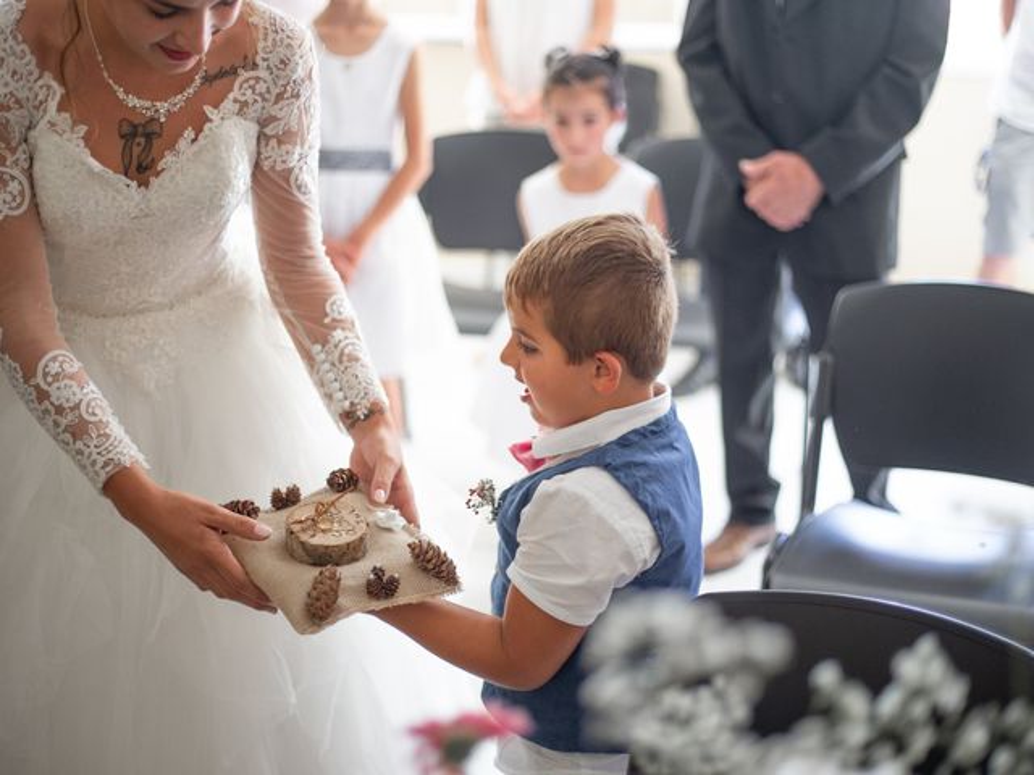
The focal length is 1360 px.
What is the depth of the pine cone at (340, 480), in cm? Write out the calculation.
Edges: (326, 480), (358, 480)
True size: about 4.1 cm
Size in the image = 358 - 326 = 32 px
Distance from the camera = focal length * true size / size in the image = 1360 * 4.1 / 32 = 174.2 cm
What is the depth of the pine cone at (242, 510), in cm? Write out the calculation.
Edges: (224, 503), (259, 514)
True size: about 4.4 cm
Size in the image = sqrt((259 - 224)^2 + (514 - 503)^2) = 37 px
Distance from the camera = focal length * true size / size in the image = 1360 * 4.4 / 37 = 161.7 cm
